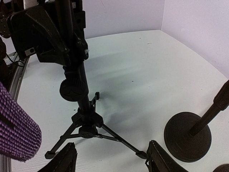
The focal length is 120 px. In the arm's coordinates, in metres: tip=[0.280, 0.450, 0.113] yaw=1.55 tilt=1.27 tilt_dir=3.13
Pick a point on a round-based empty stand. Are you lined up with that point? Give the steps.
Round-based empty stand: pixel (187, 136)
Going straight down, the gripper lands at: (112, 168)
Error right in the picture ≈ 0.142 m
Error up in the picture ≈ 0.038 m
Picture right, in the arm's axes = (cos(yaw), sin(yaw)) = (cos(1.55), sin(1.55)) = (0.021, 1.000)
Picture up, in the arm's axes = (-sin(yaw), cos(yaw)) = (-1.000, 0.021)
Move = error right × picture right + error up × picture up = 0.142 × (0.021, 1.000) + 0.038 × (-1.000, 0.021) = (-0.035, 0.143) m
New position = tip + move = (0.280, 0.450) + (-0.035, 0.143) = (0.245, 0.593) m
Length of the move = √((-0.035)² + 0.143²) = 0.147 m
Lined up (within 0.02 m)? 0.147 ≥ 0.02, so no
